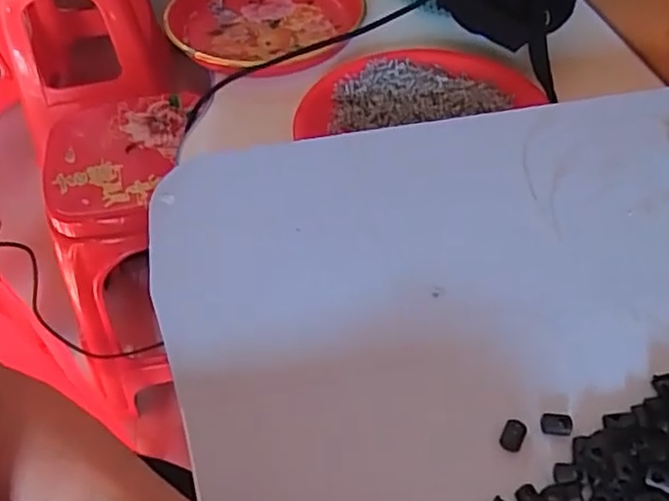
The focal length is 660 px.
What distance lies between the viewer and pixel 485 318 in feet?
1.330

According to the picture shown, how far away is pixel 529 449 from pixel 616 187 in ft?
0.695

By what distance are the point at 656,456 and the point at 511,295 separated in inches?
4.87

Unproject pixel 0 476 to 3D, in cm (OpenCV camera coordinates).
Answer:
(-16.8, 11.3, 33.3)

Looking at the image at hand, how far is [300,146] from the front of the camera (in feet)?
1.623

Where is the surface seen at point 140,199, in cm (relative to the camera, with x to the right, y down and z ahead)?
(-27.1, -7.2, 91.4)

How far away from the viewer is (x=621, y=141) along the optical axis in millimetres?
487

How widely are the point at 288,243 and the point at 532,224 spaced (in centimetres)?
16.9

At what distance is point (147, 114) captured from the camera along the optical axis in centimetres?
104.6

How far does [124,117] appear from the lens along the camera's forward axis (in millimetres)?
1033

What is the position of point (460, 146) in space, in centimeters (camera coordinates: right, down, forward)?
(9.5, -7.9, 49.6)

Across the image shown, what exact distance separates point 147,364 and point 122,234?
0.872 feet

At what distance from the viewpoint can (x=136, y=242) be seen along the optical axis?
932mm

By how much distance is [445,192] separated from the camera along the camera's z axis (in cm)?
46.6

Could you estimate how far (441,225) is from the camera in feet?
1.468

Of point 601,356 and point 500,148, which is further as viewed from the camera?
point 500,148

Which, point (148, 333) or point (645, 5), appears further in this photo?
point (148, 333)

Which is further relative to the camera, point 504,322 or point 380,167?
point 380,167

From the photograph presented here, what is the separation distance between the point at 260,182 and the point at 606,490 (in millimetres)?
288

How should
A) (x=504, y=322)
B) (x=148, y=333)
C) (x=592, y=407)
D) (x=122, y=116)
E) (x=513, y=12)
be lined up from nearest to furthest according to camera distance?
(x=592, y=407) < (x=504, y=322) < (x=513, y=12) < (x=122, y=116) < (x=148, y=333)

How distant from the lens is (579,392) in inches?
14.35

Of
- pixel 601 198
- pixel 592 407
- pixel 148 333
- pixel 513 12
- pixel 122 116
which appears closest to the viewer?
pixel 592 407

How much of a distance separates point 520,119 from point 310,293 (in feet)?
0.740
